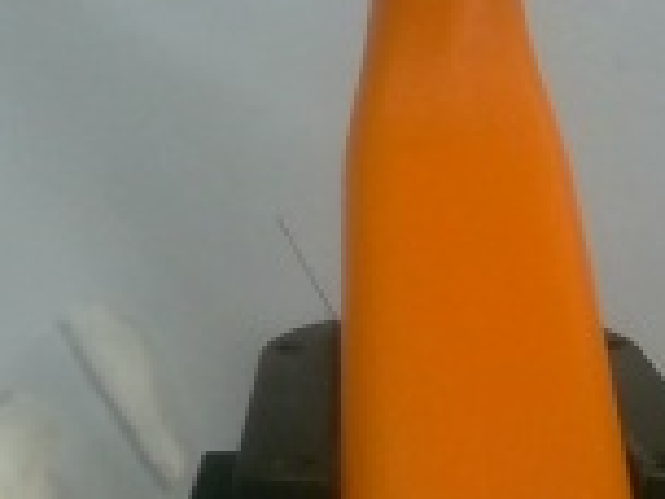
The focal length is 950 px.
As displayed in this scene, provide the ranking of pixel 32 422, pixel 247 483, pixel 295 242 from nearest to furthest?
pixel 247 483 → pixel 32 422 → pixel 295 242

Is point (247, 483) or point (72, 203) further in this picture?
point (72, 203)

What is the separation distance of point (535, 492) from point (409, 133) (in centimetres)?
3.9

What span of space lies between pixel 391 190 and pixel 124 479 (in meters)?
0.077

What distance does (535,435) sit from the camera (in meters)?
0.075

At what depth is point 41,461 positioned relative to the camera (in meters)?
0.146

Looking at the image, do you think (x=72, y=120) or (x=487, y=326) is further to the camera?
(x=72, y=120)

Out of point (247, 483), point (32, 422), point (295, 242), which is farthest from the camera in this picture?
point (295, 242)

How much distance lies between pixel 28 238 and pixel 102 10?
0.060 m

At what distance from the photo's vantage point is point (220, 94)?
194 mm

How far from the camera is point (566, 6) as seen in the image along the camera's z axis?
0.210 meters

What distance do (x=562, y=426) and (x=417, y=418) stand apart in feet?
0.038

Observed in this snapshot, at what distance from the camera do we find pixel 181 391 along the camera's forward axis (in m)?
0.154

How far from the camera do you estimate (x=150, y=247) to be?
17.1 cm

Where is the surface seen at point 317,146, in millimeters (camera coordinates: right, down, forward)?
(-3, -19, 186)

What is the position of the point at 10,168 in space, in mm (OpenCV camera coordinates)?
(-60, -15, 181)

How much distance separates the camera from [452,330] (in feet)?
0.269

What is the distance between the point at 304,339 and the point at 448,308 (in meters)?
0.029

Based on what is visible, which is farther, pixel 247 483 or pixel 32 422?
pixel 32 422

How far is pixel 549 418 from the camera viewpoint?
76mm

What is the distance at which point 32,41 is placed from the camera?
202 mm

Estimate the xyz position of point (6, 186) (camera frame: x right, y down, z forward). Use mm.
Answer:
(-60, -11, 179)
